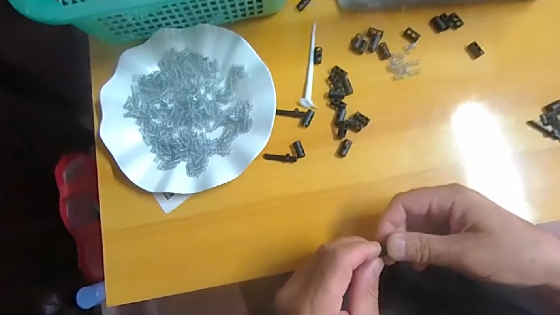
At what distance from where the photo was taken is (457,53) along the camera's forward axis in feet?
1.23

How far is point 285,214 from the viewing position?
34.4 cm

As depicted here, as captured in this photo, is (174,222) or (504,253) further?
(174,222)

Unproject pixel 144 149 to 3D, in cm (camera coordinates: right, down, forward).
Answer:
(-14.7, -0.9, 35.1)

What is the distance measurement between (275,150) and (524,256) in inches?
9.14

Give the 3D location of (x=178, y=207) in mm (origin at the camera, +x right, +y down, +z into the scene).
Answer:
(-110, 53, 350)

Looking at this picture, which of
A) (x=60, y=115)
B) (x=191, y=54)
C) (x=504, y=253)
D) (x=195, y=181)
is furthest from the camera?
(x=60, y=115)

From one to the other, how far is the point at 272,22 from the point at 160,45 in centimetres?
13.4

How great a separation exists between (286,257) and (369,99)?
0.19 metres

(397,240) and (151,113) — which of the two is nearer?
(397,240)

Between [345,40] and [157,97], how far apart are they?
0.740 feet

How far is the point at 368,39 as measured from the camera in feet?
1.24

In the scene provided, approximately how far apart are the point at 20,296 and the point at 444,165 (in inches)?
29.43

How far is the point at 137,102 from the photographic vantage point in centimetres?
36.3

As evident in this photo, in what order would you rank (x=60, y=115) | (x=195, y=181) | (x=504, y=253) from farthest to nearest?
(x=60, y=115) > (x=195, y=181) > (x=504, y=253)

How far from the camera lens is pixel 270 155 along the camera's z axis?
1.173ft

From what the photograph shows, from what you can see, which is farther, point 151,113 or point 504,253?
point 151,113

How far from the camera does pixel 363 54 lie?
37.5 centimetres

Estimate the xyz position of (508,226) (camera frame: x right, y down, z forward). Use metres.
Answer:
(0.170, 0.051, 0.242)

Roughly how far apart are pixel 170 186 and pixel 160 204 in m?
0.03

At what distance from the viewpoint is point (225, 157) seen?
13.58 inches

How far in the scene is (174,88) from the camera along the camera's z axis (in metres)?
0.37

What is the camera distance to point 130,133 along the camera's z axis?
355mm
